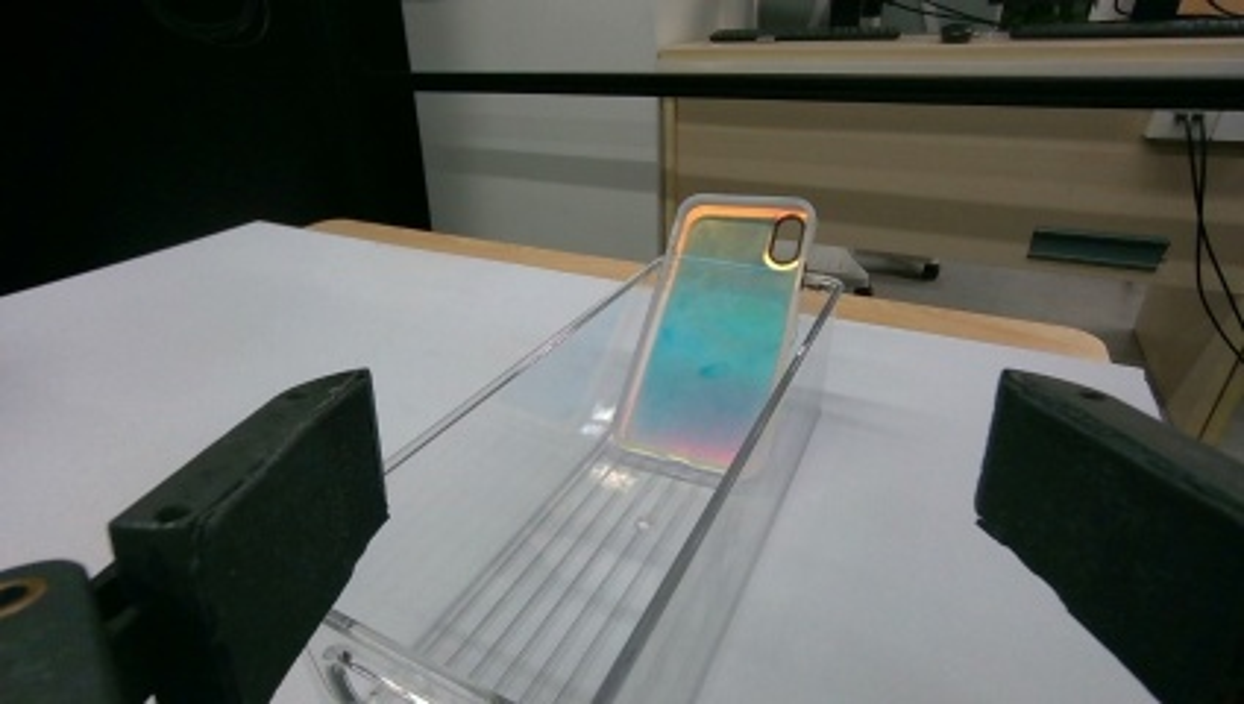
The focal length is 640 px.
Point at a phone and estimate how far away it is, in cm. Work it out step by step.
Location: (720, 330)
Endpoints: (682, 461), (758, 199)
Apparent size = √((758 - 682)² + (461 - 199)²) = 273 px
True size ≈ 14.4 cm
Distance = focal length · true size / apparent size = 640 · 14.4 / 273 = 33.8 cm
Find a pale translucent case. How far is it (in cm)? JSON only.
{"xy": [550, 579], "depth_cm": 24.1}
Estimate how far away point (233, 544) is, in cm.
6.1
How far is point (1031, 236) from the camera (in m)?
1.261
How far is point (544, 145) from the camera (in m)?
1.651
